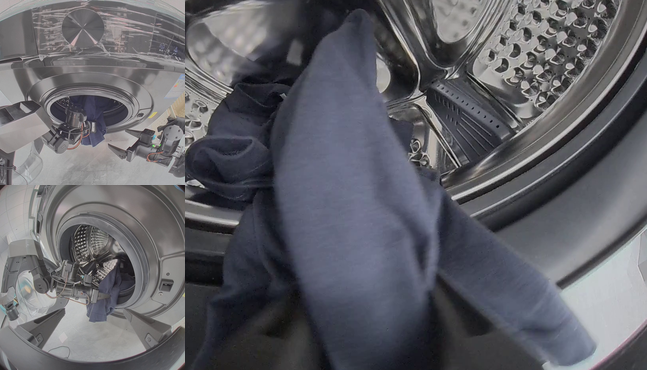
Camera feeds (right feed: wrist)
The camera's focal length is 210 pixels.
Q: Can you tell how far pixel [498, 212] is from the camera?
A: about 12.3 centimetres
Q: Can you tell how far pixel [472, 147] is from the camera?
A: about 24.1 centimetres
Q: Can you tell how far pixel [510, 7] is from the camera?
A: about 22.6 centimetres
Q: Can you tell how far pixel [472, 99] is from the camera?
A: about 25.3 centimetres
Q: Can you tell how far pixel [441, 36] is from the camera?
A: about 25.6 centimetres
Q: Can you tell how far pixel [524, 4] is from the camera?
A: about 21.0 centimetres
